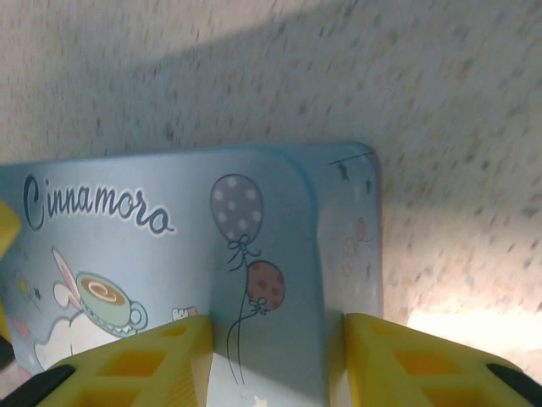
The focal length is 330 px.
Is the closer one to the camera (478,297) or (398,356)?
(398,356)

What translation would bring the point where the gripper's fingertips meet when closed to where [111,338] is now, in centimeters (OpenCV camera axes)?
(-5.8, 1.1, 2.2)

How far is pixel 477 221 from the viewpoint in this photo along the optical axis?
12.0 centimetres

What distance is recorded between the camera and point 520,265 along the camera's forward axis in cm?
11.6

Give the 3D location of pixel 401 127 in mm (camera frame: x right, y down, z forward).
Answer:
(50, -30, 126)

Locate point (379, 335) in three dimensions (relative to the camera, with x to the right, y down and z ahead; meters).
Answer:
(0.025, 0.030, 0.076)

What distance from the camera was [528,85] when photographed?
0.105 m

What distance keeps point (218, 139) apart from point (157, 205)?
0.288 ft

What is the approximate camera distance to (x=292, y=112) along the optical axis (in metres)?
0.147

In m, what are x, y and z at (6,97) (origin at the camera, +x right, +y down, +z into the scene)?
(-0.216, -0.088, 0.267)

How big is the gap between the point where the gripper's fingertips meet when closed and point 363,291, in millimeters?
33

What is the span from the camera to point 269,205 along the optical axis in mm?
72

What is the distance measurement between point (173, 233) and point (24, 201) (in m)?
0.076

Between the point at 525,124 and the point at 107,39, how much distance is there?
0.214m

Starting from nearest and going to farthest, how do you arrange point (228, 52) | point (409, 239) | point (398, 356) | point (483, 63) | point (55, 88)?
point (398, 356) < point (483, 63) < point (409, 239) < point (228, 52) < point (55, 88)

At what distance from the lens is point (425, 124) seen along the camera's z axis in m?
0.122

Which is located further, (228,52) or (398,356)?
(228,52)

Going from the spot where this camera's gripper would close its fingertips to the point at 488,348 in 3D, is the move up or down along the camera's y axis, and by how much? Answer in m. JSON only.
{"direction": "down", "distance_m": 0.020}

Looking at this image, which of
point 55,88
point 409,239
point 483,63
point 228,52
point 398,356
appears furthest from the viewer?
point 55,88

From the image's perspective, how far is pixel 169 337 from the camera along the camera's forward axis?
0.251 ft

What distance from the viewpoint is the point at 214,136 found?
17.1 centimetres

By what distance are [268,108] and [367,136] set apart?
1.89 inches

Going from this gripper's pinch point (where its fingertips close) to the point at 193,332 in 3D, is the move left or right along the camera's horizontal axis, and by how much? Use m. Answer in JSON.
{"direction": "left", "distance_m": 0.020}

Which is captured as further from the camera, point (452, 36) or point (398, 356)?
point (452, 36)

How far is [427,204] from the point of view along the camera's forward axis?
0.419 ft

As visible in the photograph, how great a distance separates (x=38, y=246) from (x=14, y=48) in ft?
0.681

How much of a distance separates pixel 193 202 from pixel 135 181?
2.2 cm
